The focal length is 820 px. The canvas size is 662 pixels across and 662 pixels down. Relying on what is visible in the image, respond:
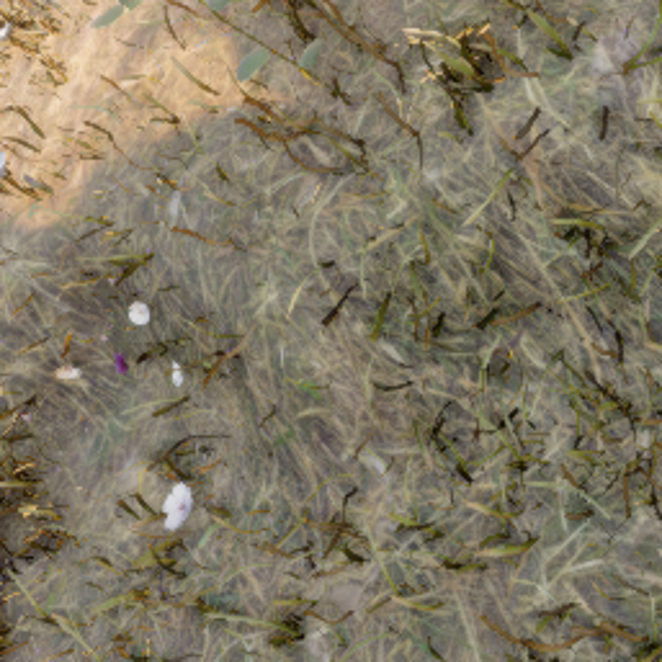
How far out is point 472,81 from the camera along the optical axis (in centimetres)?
331

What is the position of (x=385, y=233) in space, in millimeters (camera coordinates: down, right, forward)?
(-434, 240, 3535)

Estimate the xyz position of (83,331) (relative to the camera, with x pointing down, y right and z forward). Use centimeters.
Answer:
(-7, -162, 591)

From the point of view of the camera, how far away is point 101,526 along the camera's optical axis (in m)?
5.82

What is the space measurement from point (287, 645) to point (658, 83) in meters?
3.21

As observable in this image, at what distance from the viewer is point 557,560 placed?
12.0ft

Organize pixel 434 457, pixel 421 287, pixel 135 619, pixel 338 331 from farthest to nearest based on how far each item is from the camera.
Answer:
pixel 135 619, pixel 434 457, pixel 338 331, pixel 421 287

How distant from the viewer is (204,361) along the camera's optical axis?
4.74 meters

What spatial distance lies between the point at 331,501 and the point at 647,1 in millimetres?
2878

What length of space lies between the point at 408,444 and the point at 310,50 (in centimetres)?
192

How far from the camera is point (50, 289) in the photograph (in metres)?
5.76

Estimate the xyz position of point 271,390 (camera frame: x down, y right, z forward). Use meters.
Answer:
(0.25, -0.27, 4.28)

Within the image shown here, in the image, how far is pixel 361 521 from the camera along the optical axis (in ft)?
13.1

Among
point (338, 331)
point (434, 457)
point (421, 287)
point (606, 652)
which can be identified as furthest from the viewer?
point (434, 457)

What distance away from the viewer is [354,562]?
14.3 ft

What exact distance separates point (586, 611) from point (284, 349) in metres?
1.68

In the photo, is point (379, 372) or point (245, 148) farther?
point (245, 148)

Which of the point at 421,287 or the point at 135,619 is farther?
the point at 135,619

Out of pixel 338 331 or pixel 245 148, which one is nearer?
pixel 338 331

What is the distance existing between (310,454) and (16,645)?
2.67 meters

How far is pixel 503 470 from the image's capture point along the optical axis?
370 cm

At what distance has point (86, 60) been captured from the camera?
20.6 feet

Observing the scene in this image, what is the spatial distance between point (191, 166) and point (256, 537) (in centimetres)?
202
